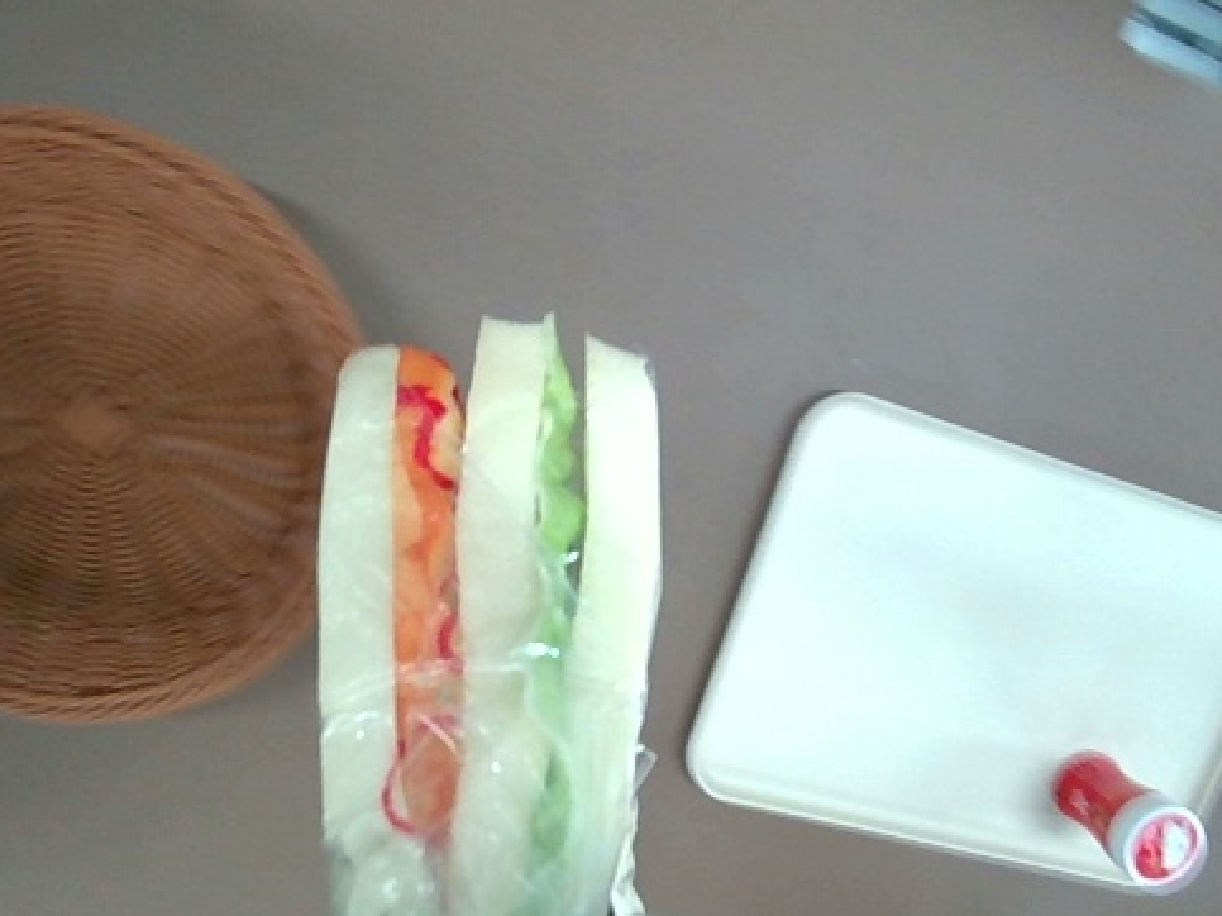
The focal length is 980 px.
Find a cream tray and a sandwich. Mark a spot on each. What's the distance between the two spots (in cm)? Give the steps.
Cream tray: pixel (965, 598), depth ≈ 62.4 cm
Sandwich: pixel (489, 649), depth ≈ 11.7 cm
Offset in the image plane ≈ 22.5 cm
Depth offset = 62.4 − 11.7 = 50.7 cm
Straight-line distance = √(offset in the image plane² + depth offset²) = √(22.5² + 50.7²) = 55.5 cm
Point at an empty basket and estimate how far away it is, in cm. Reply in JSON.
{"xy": [67, 421], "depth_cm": 50.3}
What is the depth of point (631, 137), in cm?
53.0
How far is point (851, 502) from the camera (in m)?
0.597
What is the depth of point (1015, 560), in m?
0.625
